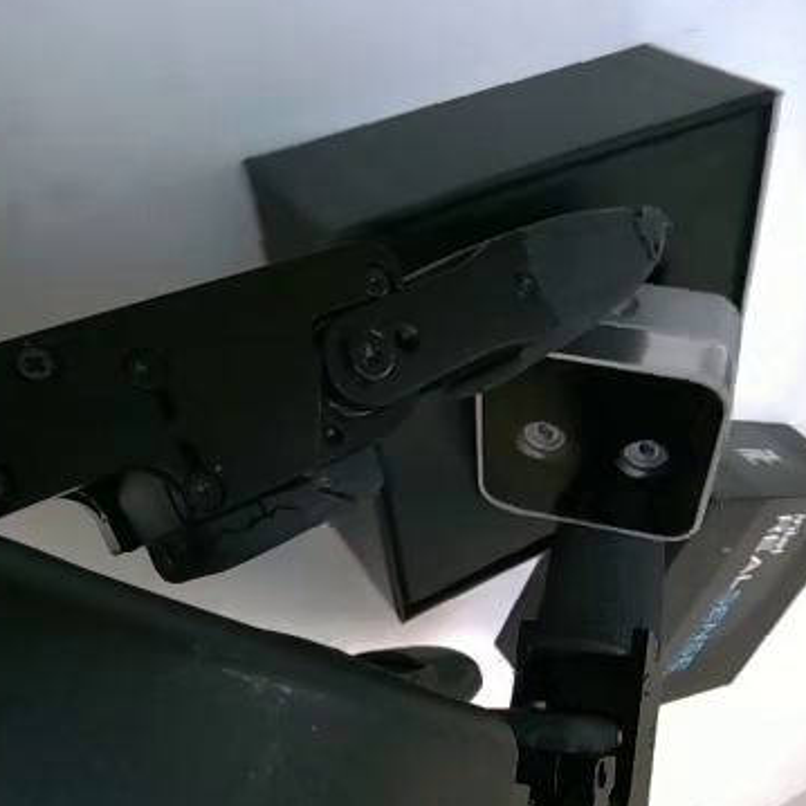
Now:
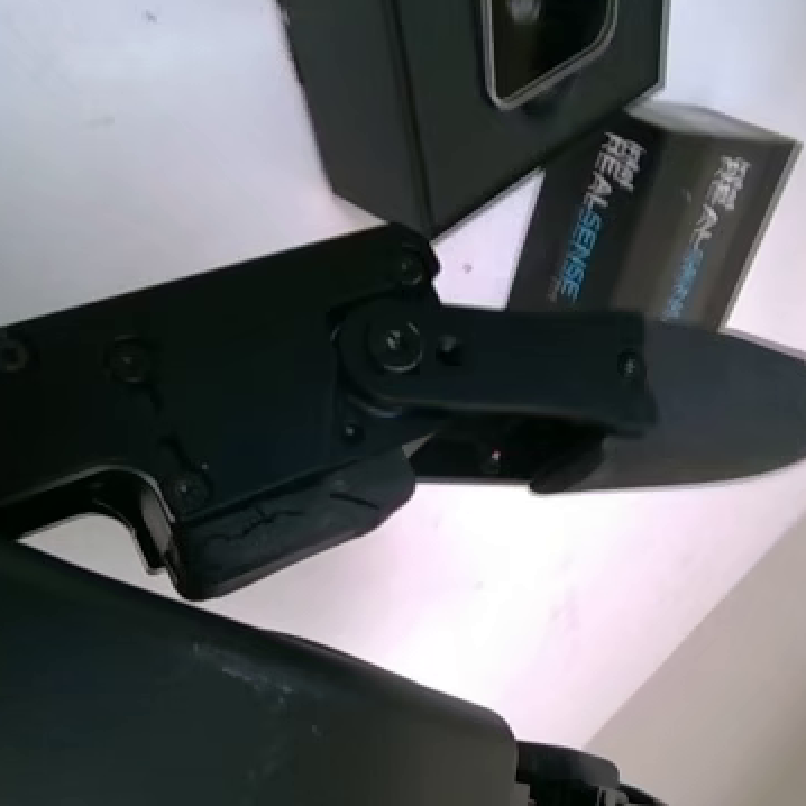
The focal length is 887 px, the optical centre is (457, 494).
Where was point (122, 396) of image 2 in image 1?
on the gripper
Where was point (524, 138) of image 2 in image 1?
[524, 523]
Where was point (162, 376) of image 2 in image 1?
on the gripper
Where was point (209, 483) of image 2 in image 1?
on the gripper
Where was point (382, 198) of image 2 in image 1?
[355, 559]
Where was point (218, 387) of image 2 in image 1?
on the gripper
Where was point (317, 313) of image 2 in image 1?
on the gripper
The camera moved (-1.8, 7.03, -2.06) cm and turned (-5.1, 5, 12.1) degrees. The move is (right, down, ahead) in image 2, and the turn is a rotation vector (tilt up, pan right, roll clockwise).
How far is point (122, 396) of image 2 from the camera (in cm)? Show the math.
In image 1: it moves with the camera, so can't triangulate
Depth by eye ≈ 7.8 cm
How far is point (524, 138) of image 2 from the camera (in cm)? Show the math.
In image 1: (524, 523)
Lens distortion: small
Corrected for the turn = (524, 523) rotated by (5.1, -5, -12.1) degrees = (443, 438)
Parallax in y = 438 − 138 = 300 px
Pixels from centre = 438 − 494 = -56 px
Depth = (focal length × move down − pixels from centre × move ahead) ÷ parallax = (887 × 7.03 − (-56) × (-2.06)) ÷ 300 = (6235.61 − 115.36) ÷ 300 = 6120.25 ÷ 300 = 20.4 cm
